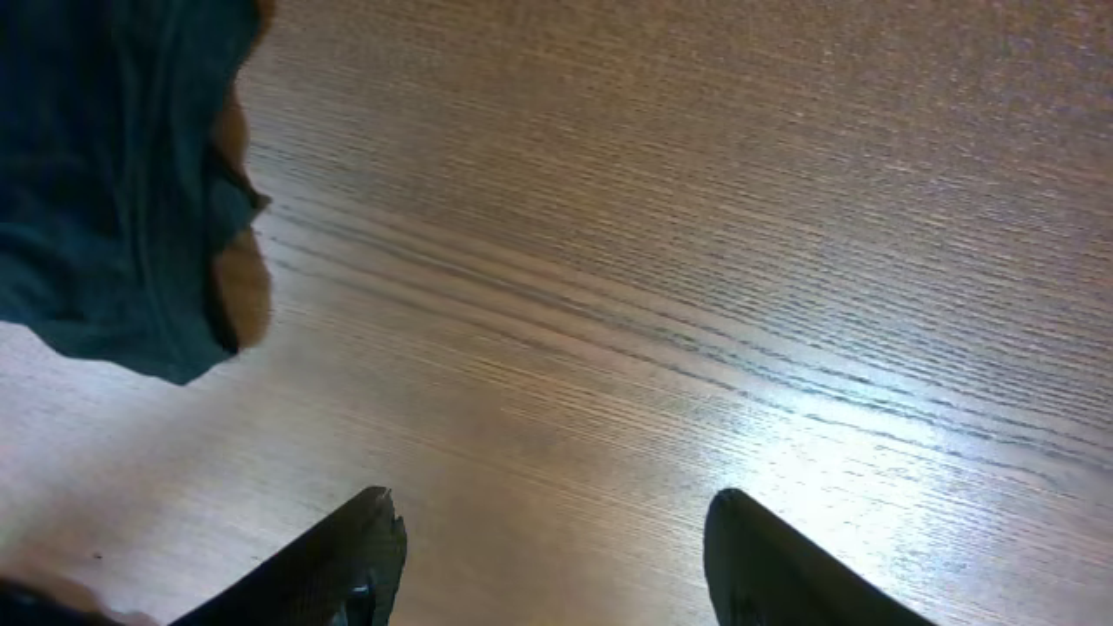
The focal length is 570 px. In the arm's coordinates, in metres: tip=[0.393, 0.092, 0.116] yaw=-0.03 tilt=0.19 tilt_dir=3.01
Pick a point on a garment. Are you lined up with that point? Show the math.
Garment: pixel (126, 199)
Where the gripper would land: (619, 274)
Error right in the image ≈ -0.203 m
Error up in the image ≈ 0.020 m
Image right, in the arm's axes = (cos(yaw), sin(yaw)) = (cos(-0.03), sin(-0.03)) = (1.000, -0.030)
Image up, in the arm's axes = (-sin(yaw), cos(yaw)) = (0.030, 1.000)
Move = error right × image right + error up × image up = -0.203 × (1.000, -0.030) + 0.020 × (0.030, 1.000) = (-0.202, 0.026) m
New position = tip + move = (0.393, 0.092) + (-0.202, 0.026) = (0.191, 0.118) m
Distance to move = √((-0.202)² + 0.026²) = 0.204 m
Lined up (within 0.02 m)? 0.204 ≥ 0.02, so no
